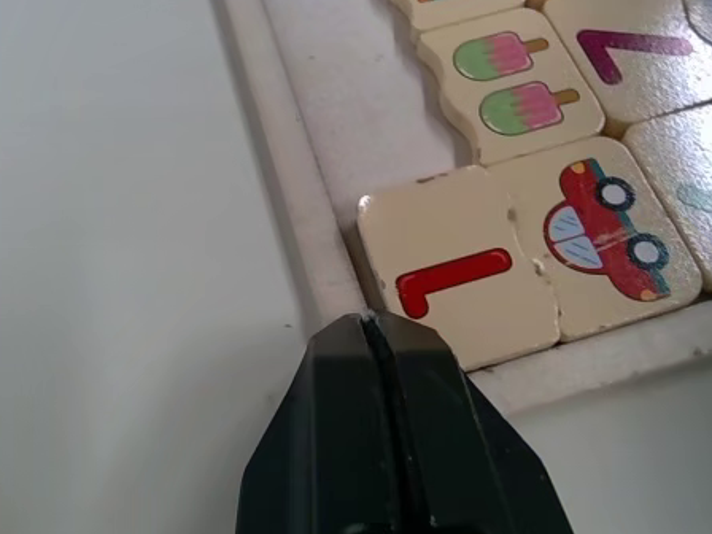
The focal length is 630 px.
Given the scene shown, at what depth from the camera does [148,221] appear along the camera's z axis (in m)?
0.121

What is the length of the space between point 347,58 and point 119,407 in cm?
8.6

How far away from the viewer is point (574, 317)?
110 millimetres

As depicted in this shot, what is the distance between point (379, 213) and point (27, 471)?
7.6cm

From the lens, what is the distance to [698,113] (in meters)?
0.125

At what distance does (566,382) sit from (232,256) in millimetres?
63

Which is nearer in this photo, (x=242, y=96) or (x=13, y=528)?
(x=13, y=528)

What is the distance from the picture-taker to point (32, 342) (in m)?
0.111

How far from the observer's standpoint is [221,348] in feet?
0.362

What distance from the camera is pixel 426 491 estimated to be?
6.2cm

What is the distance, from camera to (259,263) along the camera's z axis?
0.384 feet

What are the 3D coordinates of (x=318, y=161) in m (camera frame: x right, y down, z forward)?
(-0.008, -0.021, 0.126)

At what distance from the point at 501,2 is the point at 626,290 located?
0.070 meters

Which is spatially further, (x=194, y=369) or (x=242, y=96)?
(x=242, y=96)

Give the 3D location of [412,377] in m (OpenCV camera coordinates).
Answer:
(0.007, 0.013, 0.077)

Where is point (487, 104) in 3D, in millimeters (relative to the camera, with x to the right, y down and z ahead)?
(26, -33, 128)

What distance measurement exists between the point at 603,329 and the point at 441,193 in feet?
0.120

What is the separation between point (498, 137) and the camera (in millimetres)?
125

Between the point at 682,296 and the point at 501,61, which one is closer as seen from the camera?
the point at 682,296

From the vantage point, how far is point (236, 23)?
0.142m

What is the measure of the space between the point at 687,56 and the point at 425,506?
0.375ft
